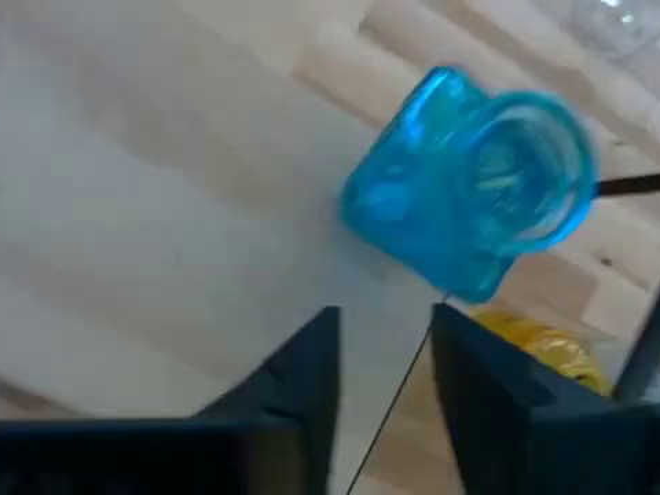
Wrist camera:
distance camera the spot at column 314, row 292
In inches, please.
9.7 inches from the camera.
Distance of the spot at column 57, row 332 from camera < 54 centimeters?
yep
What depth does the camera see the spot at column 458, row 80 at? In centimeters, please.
I'd estimate 15.7 centimeters.
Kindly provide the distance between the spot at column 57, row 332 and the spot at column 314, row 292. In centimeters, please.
Roughly 12.9 centimeters.
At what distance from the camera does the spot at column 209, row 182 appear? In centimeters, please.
I'd say 23.6 centimeters.
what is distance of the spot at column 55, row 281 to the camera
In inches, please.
8.8 inches from the camera.
